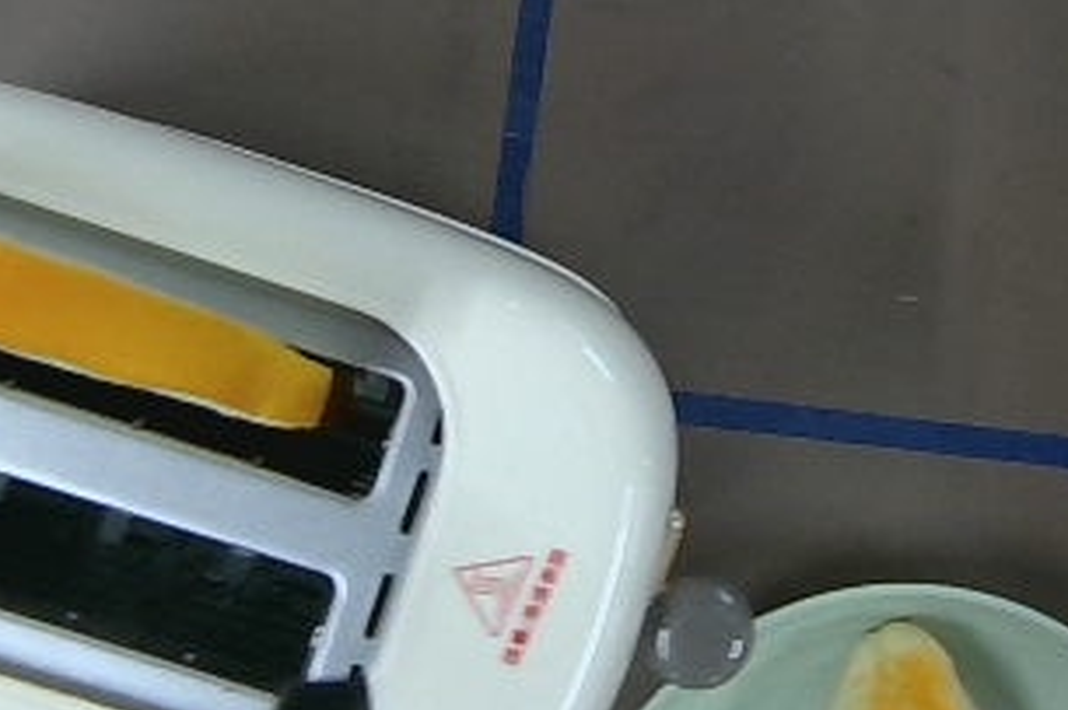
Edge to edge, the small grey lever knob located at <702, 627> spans 2.3 centimeters.
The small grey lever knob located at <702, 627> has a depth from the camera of 35.3 centimeters.
